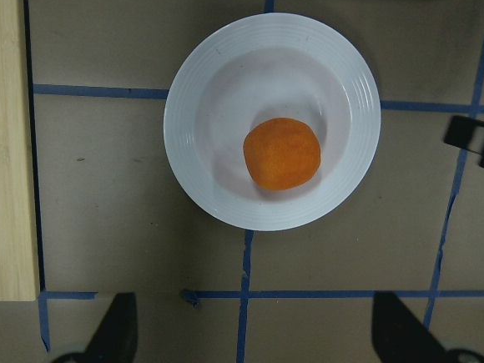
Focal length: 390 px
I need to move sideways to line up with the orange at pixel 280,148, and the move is 4.2 cm to the right.
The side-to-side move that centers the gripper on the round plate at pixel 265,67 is 3.2 cm to the right.
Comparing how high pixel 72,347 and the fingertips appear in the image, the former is lower.
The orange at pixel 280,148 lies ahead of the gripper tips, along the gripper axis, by 21.0 cm.
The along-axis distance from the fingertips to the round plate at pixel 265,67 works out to 25.3 cm.
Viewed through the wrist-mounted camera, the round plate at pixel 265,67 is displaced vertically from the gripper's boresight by 12.9 cm up.
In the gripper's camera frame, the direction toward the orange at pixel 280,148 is up.
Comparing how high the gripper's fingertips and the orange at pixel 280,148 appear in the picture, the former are lower.
